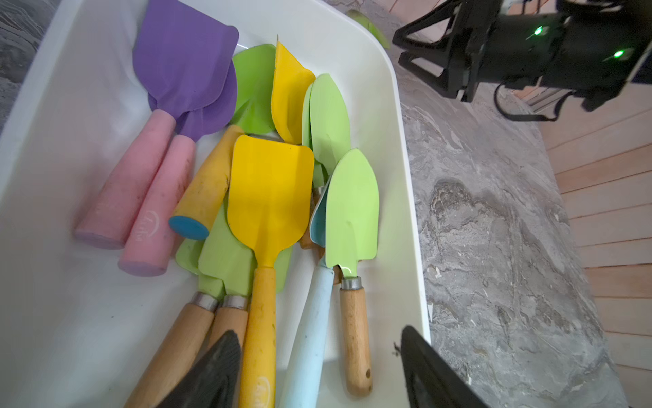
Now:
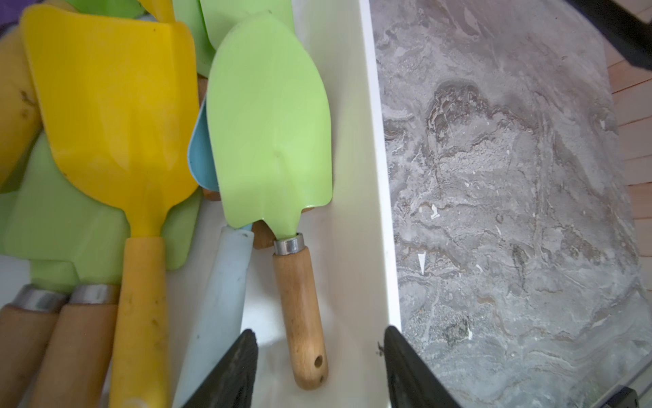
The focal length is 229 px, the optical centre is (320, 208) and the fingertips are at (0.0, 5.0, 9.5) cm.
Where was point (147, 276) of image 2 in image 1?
[270, 294]
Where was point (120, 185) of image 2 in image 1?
[255, 234]
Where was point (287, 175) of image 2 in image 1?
[352, 237]
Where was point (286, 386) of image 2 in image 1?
[337, 396]
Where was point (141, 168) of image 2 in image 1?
[267, 224]
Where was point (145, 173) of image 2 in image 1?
[268, 227]
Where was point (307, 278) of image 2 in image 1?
[362, 309]
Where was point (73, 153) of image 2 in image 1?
[236, 212]
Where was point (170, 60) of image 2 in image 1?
[295, 166]
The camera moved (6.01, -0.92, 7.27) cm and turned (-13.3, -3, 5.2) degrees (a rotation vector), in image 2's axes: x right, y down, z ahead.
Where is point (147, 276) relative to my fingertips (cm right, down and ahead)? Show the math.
Match in image 1: (270, 294)
Lens distortion: small
Without the rotation = (270, 294) rotated by (13.3, 3, -5.2) degrees = (290, 240)
Shift in x = 290 − 147 = 143 px
Pixels from centre = 290 − 320 = -30 px
Depth = (focal length × move right − pixels from centre × move ahead) ÷ shift = (229 × 6.01 − (-30) × 7.27) ÷ 143 = (1376.29 − (-218.1)) ÷ 143 = 1594.39 ÷ 143 = 11.1 cm
Right of the camera ≈ -8.4 cm
Down from the camera ≈ 3.1 cm
From the fingertips = (right, down, depth) − fingertips = (-8.4, 3.1, 11.1) − (0.0, 5.0, 9.5) = (-8.4, -1.9, 1.6) cm
Is that point where the fingertips would close? no
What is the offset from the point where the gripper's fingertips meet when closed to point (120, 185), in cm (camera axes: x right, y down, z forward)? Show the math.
Match in image 1: (255, 234)
Lens distortion: small
Without the rotation = (255, 234) rotated by (13.3, 3, -5.2) degrees = (268, 186)
Shift in x = 268 − 120 = 148 px
Pixels from centre = 268 − 320 = -52 px
Depth = (focal length × move right − pixels from centre × move ahead) ÷ shift = (229 × 6.01 − (-52) × 7.27) ÷ 148 = (1376.29 − (-378.04)) ÷ 148 = 1754.33 ÷ 148 = 11.9 cm
Right of the camera = (x − centre x) × depth ÷ focal length = (120 − 320) × 11.9 ÷ 229 = -10.4 cm
Down from the camera = (y − centre y) × depth ÷ focal length = (185 − 208) × 11.9 ÷ 229 = -1.2 cm
From the fingertips = (right, down, depth) − fingertips = (-10.4, -1.2, 11.9) − (0.0, 5.0, 9.5) = (-10.4, -6.2, 2.4) cm
Is that point where the fingertips would close? no
